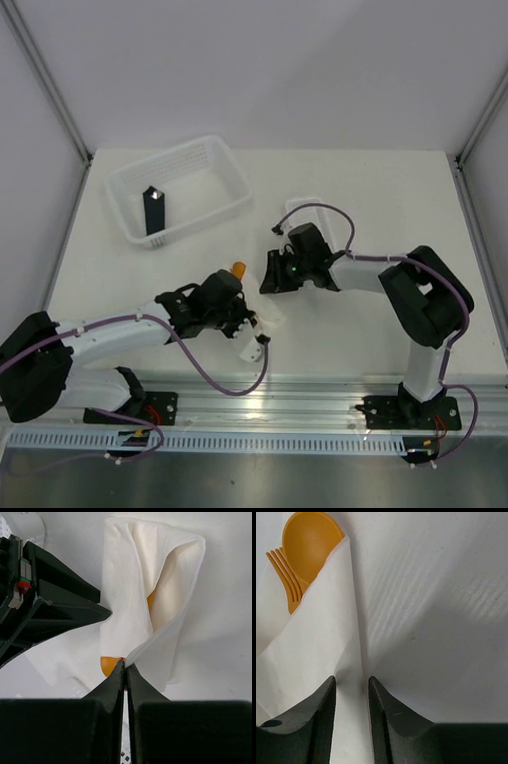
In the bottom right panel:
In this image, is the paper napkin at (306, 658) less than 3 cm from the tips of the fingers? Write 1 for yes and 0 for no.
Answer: 0
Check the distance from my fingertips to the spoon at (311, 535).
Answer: ~9.2 cm
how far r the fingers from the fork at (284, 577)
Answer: ~8.6 cm
